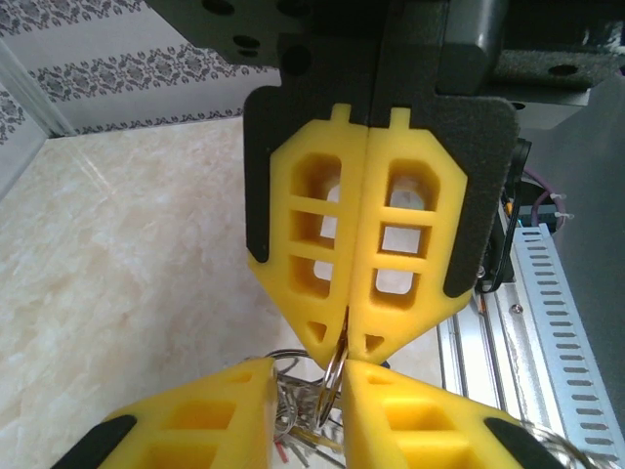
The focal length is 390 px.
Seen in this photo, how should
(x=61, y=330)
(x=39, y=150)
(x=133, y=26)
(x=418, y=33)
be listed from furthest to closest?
(x=39, y=150), (x=133, y=26), (x=61, y=330), (x=418, y=33)

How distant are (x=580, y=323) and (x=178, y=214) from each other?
497mm

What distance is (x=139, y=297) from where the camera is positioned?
1.560ft

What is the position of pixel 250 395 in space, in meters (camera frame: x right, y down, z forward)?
(-0.010, 0.030, 0.072)

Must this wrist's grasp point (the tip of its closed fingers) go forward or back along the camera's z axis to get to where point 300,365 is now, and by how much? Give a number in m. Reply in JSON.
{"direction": "forward", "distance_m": 0.290}

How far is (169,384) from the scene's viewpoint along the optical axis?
1.307 feet

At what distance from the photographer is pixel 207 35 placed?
9.0cm

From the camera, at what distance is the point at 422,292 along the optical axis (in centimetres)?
8.3

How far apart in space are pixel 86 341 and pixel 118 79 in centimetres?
51.4

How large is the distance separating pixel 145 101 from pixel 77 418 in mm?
590

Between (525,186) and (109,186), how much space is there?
613 millimetres

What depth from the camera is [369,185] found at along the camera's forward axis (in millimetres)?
78

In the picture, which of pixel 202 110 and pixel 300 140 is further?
pixel 202 110

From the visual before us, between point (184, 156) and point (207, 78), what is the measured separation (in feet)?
0.567

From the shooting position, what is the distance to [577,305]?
0.365m

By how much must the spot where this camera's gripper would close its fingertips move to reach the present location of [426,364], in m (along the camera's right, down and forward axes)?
(0.113, 0.086, 0.267)

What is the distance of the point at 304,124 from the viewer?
0.256 feet

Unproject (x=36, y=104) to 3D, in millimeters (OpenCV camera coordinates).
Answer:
(-544, -270, 767)

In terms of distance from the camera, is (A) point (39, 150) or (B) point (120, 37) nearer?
(B) point (120, 37)

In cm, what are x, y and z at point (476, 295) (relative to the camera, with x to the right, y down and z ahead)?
(17.4, 5.9, 39.2)

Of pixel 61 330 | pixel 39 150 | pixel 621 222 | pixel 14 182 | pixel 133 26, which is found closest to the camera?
pixel 621 222

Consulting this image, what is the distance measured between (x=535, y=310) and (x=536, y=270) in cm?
4.7

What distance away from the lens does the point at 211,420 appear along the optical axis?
0.075m

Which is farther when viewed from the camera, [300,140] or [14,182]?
[14,182]

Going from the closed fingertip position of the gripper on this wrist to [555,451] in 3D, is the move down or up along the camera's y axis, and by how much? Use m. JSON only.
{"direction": "down", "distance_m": 0.132}

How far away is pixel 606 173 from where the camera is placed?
0.450 meters

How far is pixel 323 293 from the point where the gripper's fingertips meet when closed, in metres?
0.021
